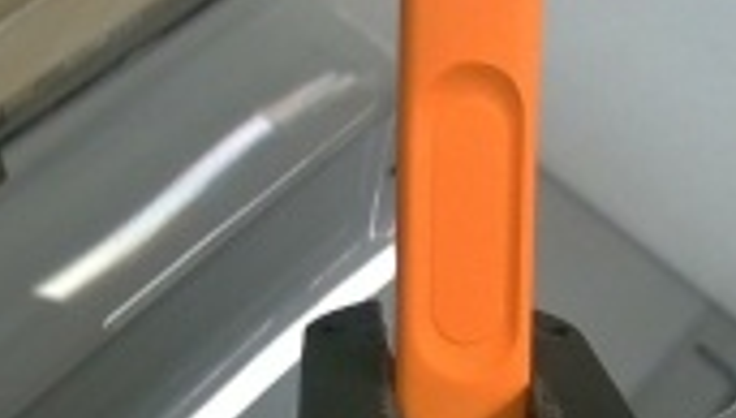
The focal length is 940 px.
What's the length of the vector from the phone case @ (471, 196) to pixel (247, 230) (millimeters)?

Measured in 3D, the distance from the phone case @ (471, 196) to pixel (247, 230) is 208mm.

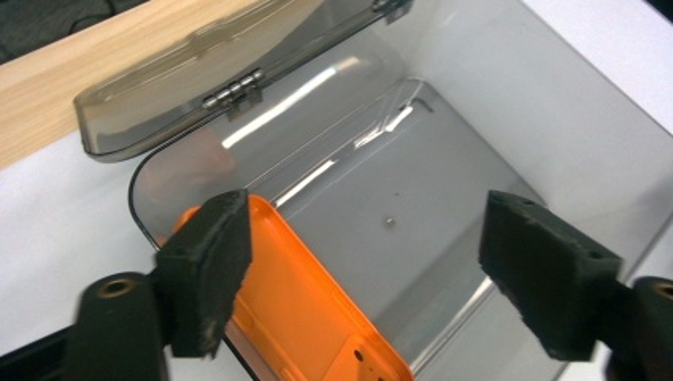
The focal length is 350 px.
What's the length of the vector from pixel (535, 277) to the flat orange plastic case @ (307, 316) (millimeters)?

Measured in 3D, the distance from pixel (535, 277) to the flat orange plastic case @ (307, 316) is 164mm.

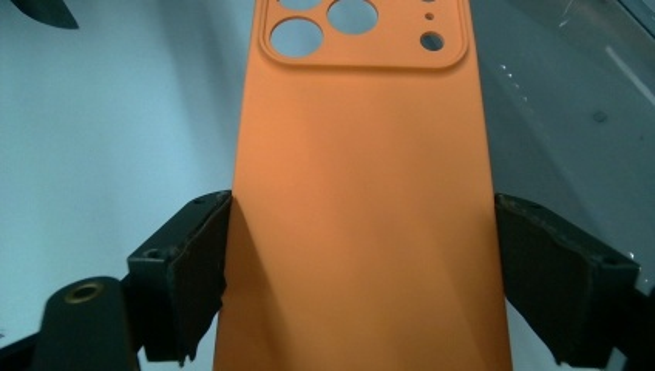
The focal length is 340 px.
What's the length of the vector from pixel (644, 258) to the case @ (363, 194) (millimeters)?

Measured in 3D, the distance from pixel (644, 258) to the case @ (363, 194) is 162mm.

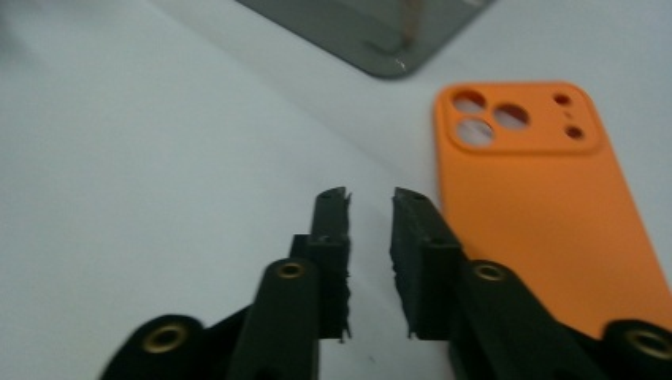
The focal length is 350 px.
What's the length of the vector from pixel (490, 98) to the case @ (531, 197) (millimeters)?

Measured in 3D, the distance from pixel (490, 98) to the case @ (531, 197) is 54mm.

